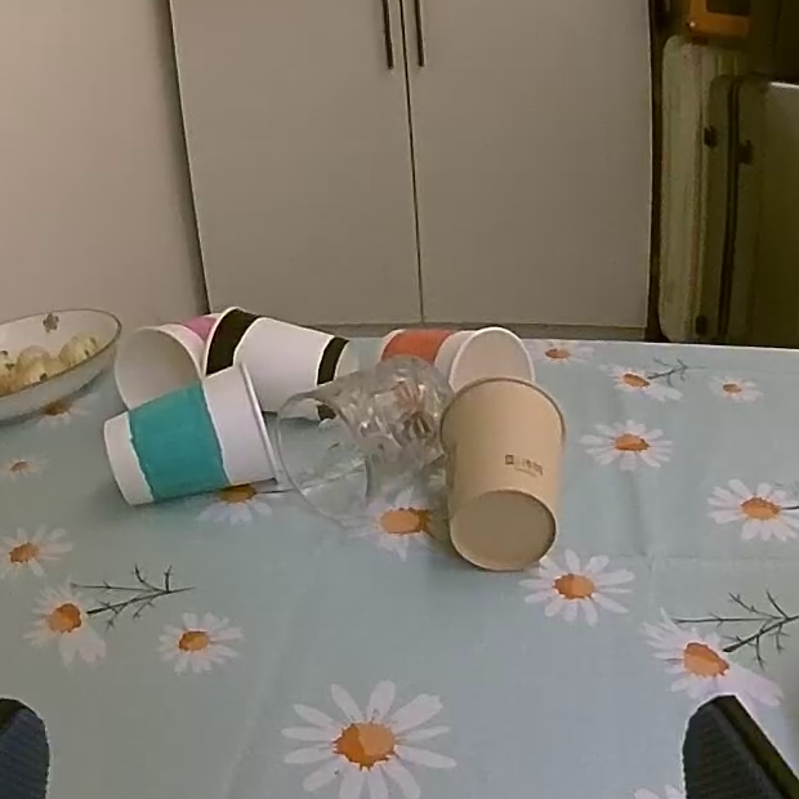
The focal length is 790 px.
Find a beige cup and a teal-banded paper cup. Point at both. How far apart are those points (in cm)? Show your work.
Beige cup: at (501, 429), depth ≈ 38.6 cm
Teal-banded paper cup: at (187, 441), depth ≈ 43.7 cm
Offset in the image plane ≈ 16.7 cm
Depth offset = 43.7 − 38.6 = 5.1 cm
Total distance = √(offset in the image plane² + depth offset²) = √(16.7² + 5.1²) = 17.5 cm
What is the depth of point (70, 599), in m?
0.391
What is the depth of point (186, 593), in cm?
39.0
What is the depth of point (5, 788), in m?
0.094
